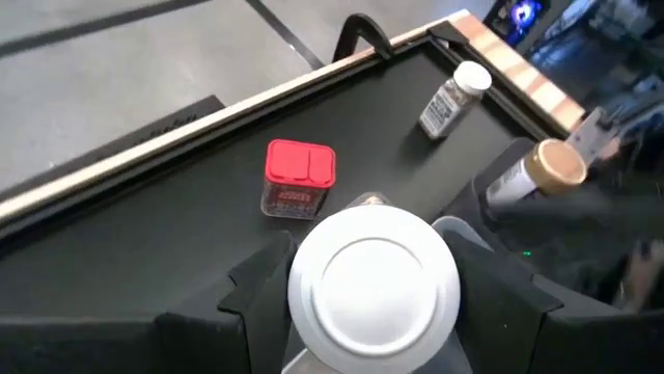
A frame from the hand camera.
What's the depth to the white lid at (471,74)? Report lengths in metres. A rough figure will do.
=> 0.42 metres
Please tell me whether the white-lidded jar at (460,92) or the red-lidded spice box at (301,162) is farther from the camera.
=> the white-lidded jar
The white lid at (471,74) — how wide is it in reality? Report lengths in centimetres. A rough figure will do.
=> 5 centimetres
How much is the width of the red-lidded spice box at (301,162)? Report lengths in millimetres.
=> 64 millimetres
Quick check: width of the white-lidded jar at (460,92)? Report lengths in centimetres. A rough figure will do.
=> 4 centimetres
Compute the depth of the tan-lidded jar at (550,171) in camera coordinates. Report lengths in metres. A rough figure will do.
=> 0.35 metres
